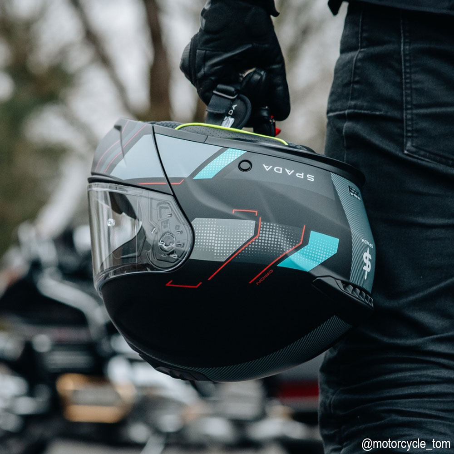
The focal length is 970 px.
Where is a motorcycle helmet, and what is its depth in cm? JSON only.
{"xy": [226, 248], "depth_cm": 100.4}
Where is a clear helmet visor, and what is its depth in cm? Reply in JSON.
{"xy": [135, 231], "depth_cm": 104.3}
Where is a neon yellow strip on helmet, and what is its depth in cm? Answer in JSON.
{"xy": [230, 129], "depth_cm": 105.5}
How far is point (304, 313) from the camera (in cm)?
102.3
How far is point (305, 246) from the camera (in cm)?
101.0
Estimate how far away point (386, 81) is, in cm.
105.2
